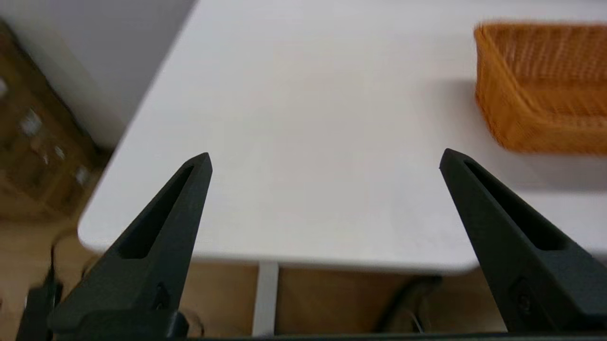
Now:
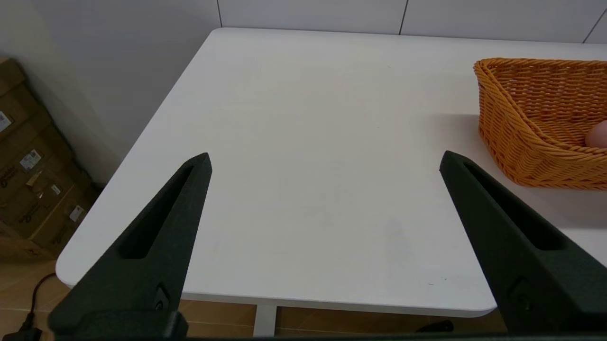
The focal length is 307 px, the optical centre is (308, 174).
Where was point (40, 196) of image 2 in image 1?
[45, 159]
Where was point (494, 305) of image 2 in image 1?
[473, 264]
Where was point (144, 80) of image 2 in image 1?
[137, 40]
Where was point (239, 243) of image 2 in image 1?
[243, 210]
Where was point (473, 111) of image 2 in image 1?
[470, 74]
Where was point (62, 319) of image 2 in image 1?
on the gripper
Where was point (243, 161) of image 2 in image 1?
[243, 130]
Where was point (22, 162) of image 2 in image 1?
[23, 126]
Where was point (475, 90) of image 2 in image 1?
[473, 55]
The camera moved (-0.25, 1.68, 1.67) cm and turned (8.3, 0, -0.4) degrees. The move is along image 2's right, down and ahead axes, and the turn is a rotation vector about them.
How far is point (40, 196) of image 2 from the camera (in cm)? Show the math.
Match in image 1: (45, 159)
Lens distortion: small
With the camera's turn undone = (45, 159) rotated by (-8.3, 0, 0.4) degrees = (44, 202)
Shift in y = 202 - 196 = 6 px, too small to triangulate
Depth ≈ 88.4 cm
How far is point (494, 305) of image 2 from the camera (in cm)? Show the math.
Match in image 1: (473, 264)
Lens distortion: small
With the camera's turn undone = (473, 264) rotated by (-8.3, 0, 0.4) degrees = (481, 316)
Shift in x = 481 - 494 = -13 px
Pixels from centre = 481 - 308 = 173 px
Depth = (focal length · move right - pixels from centre · move ahead) / shift = (307 · (-0.25) - 173 · 1.67) / (-13) = (-76.75 - 288.91) / (-13) = -365.66 / (-13) = 28.1 cm
